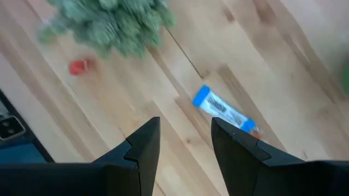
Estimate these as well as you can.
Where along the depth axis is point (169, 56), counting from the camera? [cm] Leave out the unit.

28.1

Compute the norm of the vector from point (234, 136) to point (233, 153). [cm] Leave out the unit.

0.8

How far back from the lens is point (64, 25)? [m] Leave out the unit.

0.186

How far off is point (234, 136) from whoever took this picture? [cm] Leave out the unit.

7.8

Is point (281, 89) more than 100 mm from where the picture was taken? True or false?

True

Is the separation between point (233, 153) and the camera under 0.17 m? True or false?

True

